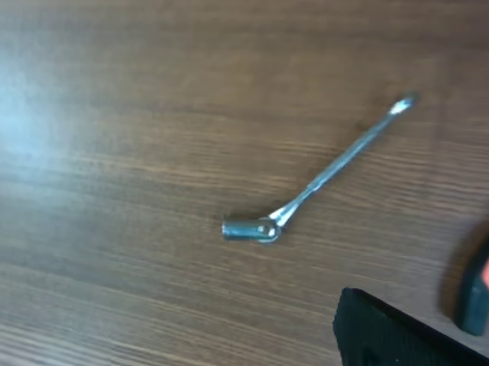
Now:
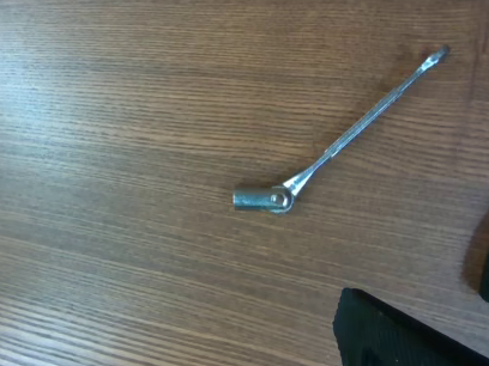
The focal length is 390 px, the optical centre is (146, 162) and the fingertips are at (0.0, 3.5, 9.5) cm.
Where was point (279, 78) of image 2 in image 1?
[266, 116]
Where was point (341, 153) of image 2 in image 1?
[323, 187]
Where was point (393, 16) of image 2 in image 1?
[368, 63]
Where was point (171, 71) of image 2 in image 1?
[166, 107]
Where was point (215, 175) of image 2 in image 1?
[206, 205]
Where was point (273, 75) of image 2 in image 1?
[260, 114]
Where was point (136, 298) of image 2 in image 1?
[129, 324]
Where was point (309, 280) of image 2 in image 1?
[295, 308]
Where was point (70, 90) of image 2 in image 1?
[69, 123]
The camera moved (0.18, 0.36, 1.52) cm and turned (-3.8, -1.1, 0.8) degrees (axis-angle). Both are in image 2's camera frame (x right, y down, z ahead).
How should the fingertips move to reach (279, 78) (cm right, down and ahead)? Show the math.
In image 1: (266, 116)
Lens distortion: small
With the camera's turn undone = (266, 116) rotated by (3.8, 1.1, -0.8) degrees = (275, 87)
Parallax in y = 87 - 78 = 9 px, too small to triangulate
Depth ≈ 24.5 cm
Right of the camera = (x - centre x) · depth / focal length = (279 - 146) · 24.5 / 390 = 8.4 cm
Down from the camera = (y - centre y) · depth / focal length = (78 - 162) · 24.5 / 390 = -5.3 cm
From the fingertips = (right, down, depth) - fingertips = (8.4, -5.3, 24.5) - (0.0, 3.5, 9.5) = (8.4, -8.8, 15.0) cm
Between the fingers? no
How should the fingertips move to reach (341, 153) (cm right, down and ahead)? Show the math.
In image 1: (323, 187)
Lens distortion: small
With the camera's turn undone = (323, 187) rotated by (3.8, 1.1, -0.8) degrees = (332, 159)
Parallax in x = 332 - 341 = -9 px, too small to triangulate
Depth ≈ 23.3 cm
Right of the camera ≈ 11.8 cm
Down from the camera ≈ -0.6 cm
From the fingertips = (right, down, depth) - fingertips = (11.8, -0.6, 23.3) - (0.0, 3.5, 9.5) = (11.8, -4.1, 13.8) cm
Between the fingers? no
